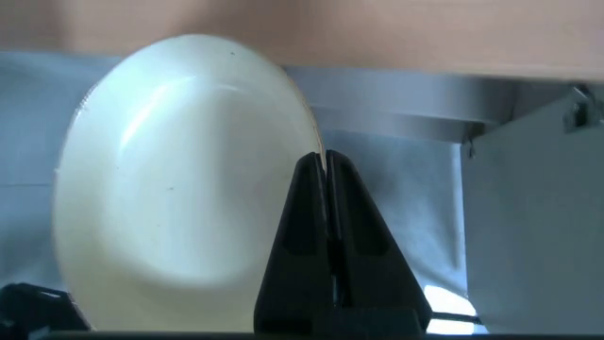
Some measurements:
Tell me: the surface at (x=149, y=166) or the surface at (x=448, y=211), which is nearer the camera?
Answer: The surface at (x=149, y=166) is closest.
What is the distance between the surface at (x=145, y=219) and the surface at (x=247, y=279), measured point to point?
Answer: 75 millimeters or so.
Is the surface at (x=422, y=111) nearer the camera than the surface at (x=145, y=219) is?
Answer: No.
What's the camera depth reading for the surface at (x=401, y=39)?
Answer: 176 millimeters from the camera.
